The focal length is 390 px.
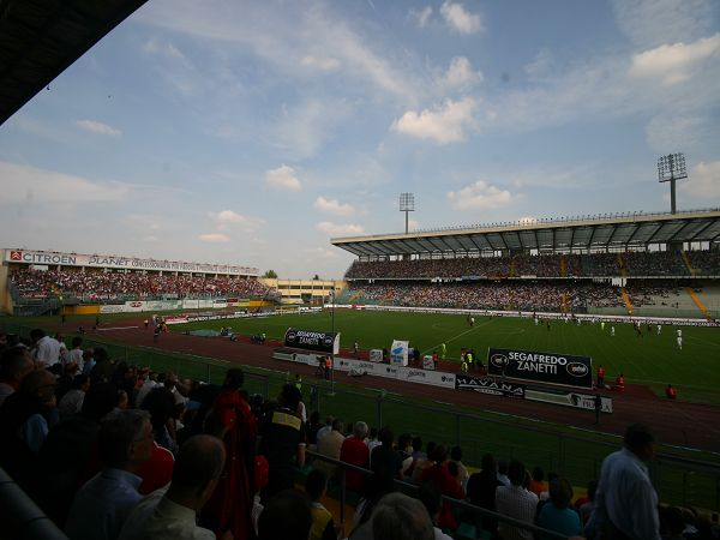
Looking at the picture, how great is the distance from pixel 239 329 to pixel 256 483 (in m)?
39.6

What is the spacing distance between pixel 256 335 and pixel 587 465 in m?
29.2

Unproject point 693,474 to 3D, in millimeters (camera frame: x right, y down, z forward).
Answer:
(8837, 5429, 10266)

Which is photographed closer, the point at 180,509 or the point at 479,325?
the point at 180,509

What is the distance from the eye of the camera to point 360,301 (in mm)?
78750

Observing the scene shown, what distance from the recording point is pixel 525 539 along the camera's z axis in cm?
399

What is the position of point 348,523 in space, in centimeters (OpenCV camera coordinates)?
(-18, 391, 595)

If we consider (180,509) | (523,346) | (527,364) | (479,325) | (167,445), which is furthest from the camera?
(479,325)

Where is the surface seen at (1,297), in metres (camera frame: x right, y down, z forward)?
(-47.08, 3.55, 50.84)

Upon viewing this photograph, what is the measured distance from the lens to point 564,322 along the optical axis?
4881 centimetres

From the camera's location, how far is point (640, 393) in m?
19.3

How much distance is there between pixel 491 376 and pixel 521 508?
16.9 metres

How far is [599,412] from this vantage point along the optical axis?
15.3 meters

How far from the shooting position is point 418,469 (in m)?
5.77

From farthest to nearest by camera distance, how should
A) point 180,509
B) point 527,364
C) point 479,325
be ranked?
point 479,325
point 527,364
point 180,509

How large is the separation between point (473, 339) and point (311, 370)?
57.5 ft

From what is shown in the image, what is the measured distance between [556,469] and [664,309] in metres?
53.4

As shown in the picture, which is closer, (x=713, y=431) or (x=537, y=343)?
(x=713, y=431)

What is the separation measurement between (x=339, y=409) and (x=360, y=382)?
5.68 metres

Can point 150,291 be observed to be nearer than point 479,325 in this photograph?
No

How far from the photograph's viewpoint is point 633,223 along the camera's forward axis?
55.9m

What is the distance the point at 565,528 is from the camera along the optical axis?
4.39m

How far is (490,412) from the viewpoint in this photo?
15961 mm
